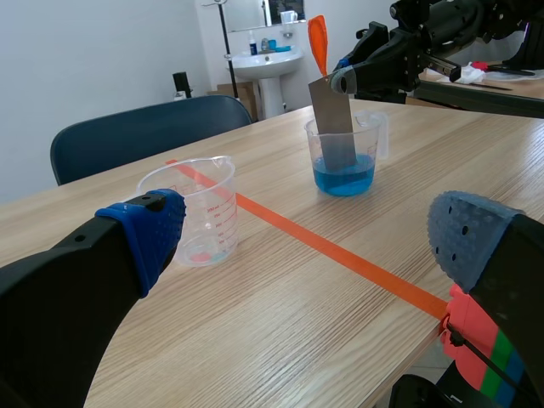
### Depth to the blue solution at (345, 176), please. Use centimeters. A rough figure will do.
About 41 cm

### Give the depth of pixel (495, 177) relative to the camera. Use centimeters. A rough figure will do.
About 43 cm

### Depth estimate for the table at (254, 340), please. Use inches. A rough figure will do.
About 10 in

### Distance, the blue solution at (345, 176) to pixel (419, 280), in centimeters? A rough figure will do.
About 16 cm

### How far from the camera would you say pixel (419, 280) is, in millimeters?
About 284 mm

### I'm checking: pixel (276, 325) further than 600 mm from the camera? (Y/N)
N

